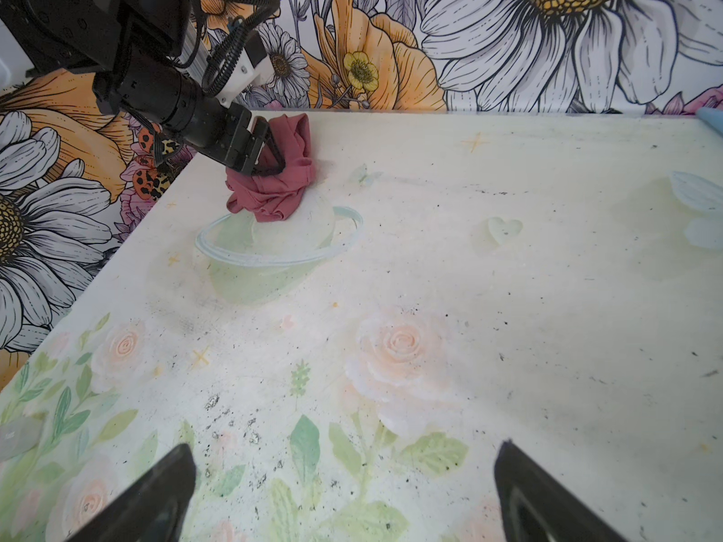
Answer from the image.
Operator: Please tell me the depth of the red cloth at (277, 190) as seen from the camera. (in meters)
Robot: about 0.418 meters
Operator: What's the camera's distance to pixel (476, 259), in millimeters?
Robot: about 325 millimeters
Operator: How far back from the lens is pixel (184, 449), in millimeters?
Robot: about 90 millimeters
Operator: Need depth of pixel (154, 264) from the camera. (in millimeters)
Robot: about 467 millimeters
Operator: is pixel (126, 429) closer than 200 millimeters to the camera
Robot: no
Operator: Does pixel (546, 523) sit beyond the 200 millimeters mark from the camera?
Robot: no
